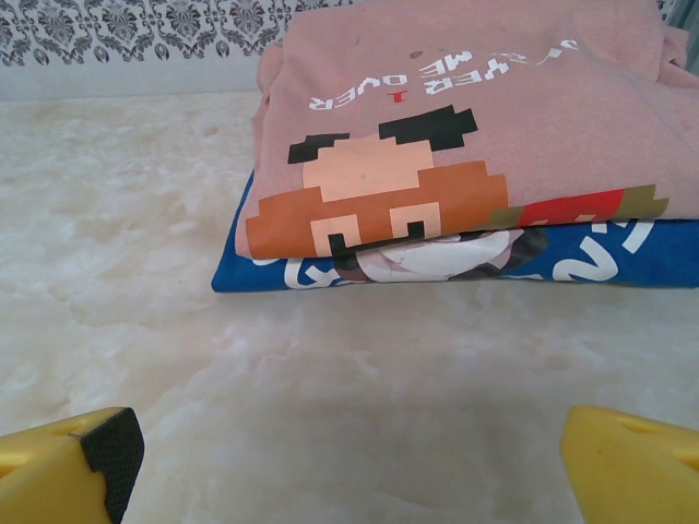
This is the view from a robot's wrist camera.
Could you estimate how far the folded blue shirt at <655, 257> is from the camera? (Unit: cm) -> I'd estimate 19.9 cm.
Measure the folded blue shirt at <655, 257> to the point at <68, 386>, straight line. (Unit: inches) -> Best guess: 11.2 in.
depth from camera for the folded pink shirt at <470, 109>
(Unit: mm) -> 192 mm.
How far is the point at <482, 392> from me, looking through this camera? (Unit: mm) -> 194 mm, roughly.
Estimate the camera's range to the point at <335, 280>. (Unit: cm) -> The point at <335, 280> sits about 22.8 cm away.
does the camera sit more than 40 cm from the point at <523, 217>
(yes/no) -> no
